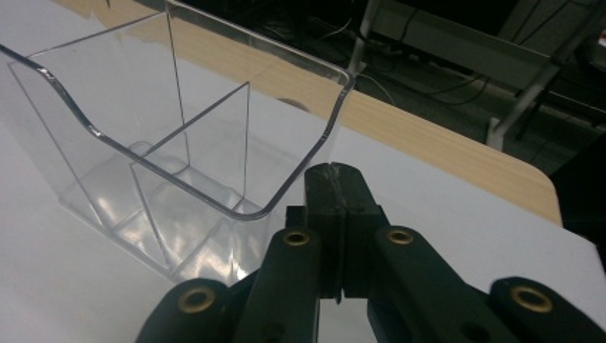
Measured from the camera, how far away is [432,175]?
0.235m

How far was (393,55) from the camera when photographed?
70.78 inches

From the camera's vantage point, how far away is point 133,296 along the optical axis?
143mm

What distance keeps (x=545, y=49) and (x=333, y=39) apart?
38.59 inches

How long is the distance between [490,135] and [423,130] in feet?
4.338

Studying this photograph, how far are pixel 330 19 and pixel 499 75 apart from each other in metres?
0.833

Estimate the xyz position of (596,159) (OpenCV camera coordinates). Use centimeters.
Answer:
(84.7, -3.3, 88.8)

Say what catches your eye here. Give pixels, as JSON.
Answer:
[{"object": "clear plastic organizer", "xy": [177, 143]}]

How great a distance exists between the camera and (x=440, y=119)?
57.71 inches

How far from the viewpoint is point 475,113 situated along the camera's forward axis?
60.94 inches

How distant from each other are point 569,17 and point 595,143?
63.6 cm

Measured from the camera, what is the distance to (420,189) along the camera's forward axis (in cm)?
22.2

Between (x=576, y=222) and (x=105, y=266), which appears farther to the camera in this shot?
(x=576, y=222)

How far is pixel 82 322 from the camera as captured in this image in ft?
0.436

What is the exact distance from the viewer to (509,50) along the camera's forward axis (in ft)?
4.013

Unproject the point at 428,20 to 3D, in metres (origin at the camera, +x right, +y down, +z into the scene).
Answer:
(0.526, -0.628, 1.291)

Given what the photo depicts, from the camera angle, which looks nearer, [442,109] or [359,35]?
[359,35]

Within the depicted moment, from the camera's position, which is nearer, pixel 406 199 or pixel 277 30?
pixel 406 199
